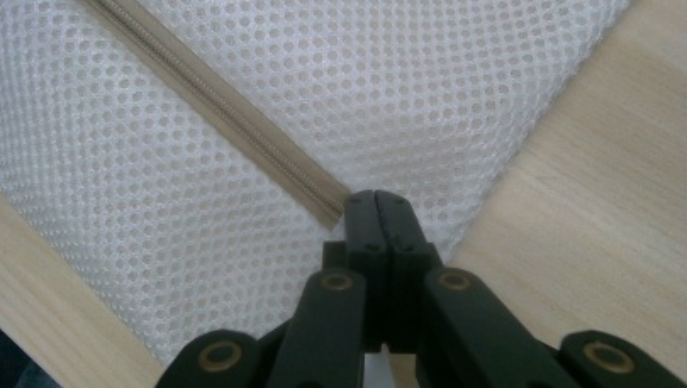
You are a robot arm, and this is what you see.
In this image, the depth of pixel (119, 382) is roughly 12.0 centimetres.
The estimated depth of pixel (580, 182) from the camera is 11.0 centimetres.
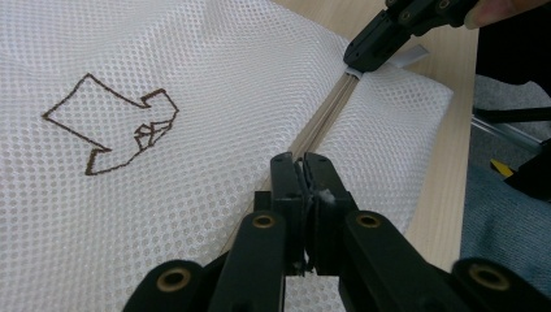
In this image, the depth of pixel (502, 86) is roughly 137.8 centimetres.
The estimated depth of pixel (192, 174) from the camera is 14.7 centimetres.
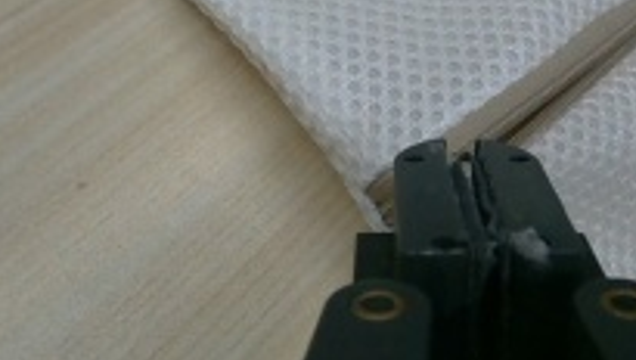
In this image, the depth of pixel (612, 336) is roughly 6.3 centimetres.
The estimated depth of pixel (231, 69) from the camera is 15.5 centimetres.
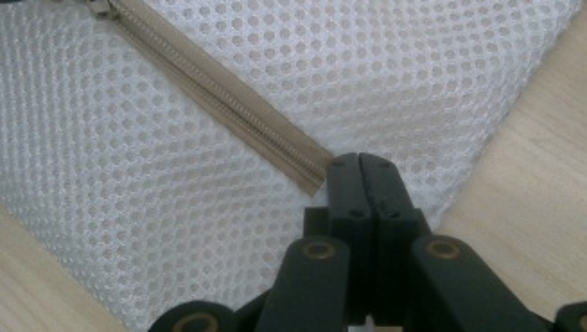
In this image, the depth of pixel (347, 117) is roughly 10.6 centimetres.
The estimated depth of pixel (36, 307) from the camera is 13.2 centimetres.
